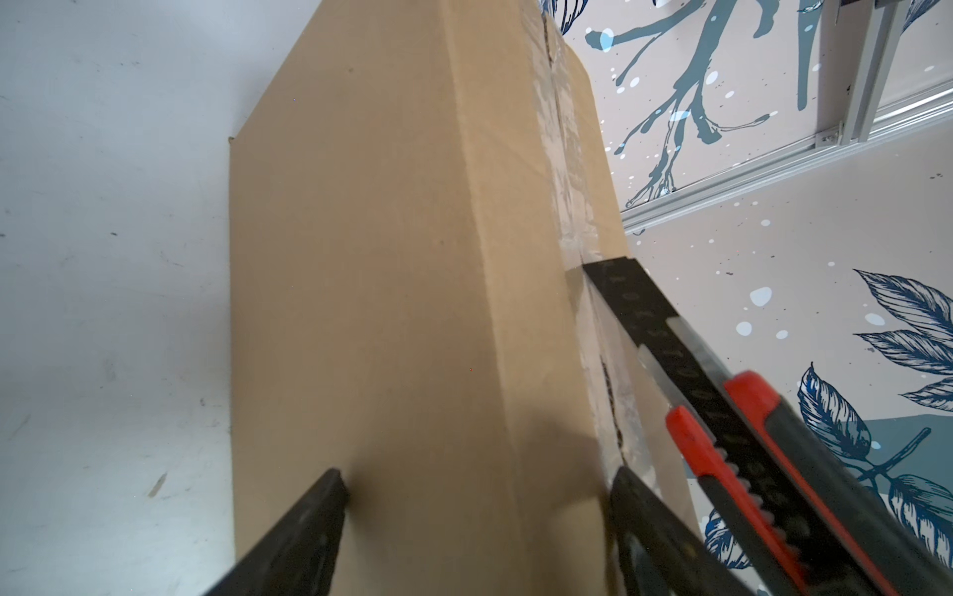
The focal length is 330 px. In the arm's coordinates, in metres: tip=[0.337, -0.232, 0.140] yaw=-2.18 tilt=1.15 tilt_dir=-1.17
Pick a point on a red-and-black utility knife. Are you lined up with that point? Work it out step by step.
Red-and-black utility knife: at (822, 541)
Going straight down, the gripper lands at: (471, 484)
Offset right in the picture ≈ 0.050 m
Offset up in the picture ≈ -0.012 m
Picture right, in the arm's axes = (cos(yaw), sin(yaw)) = (cos(-2.18), sin(-2.18)) = (-0.572, -0.820)
Picture up, in the arm's axes = (-sin(yaw), cos(yaw)) = (0.820, -0.572)
Move = offset right · picture right + offset up · picture up = 0.050 · (-0.572, -0.820) + (-0.012) · (0.820, -0.572) = (-0.038, -0.034) m
Goal = tip + move = (0.337, -0.232) + (-0.038, -0.034) = (0.299, -0.266) m
Length of the move = √((-0.038)² + (-0.034)²) = 0.051 m
Lined up (within 0.02 m)? 0.051 ≥ 0.02, so no
